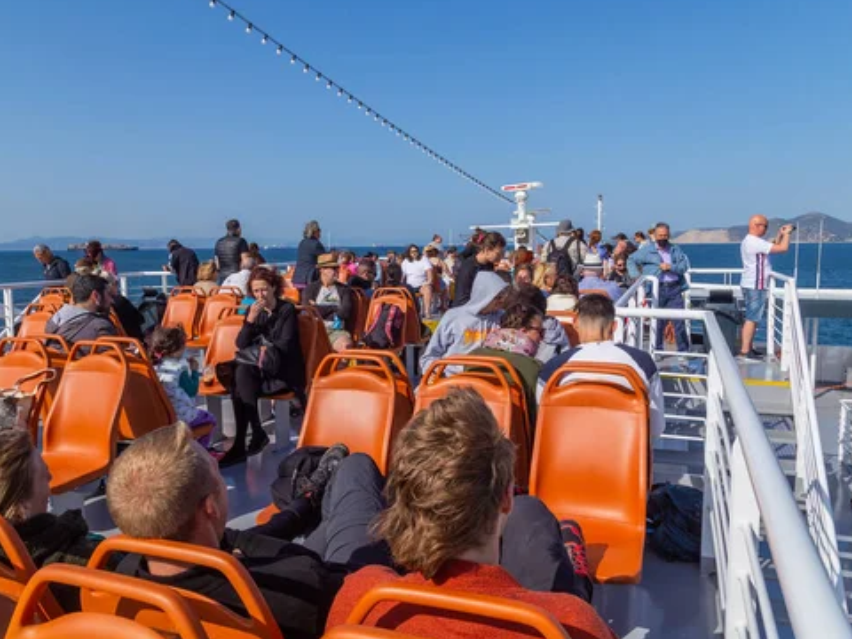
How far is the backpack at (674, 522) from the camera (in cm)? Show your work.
Endpoints: (675, 484), (675, 562)
True size: about 35.4 cm
Apparent size = 562 - 484 = 78 px
Focal length: about 700 px
Distance from the camera = focal length * true size / apparent size = 700 * 35.4 / 78 = 317.7 cm
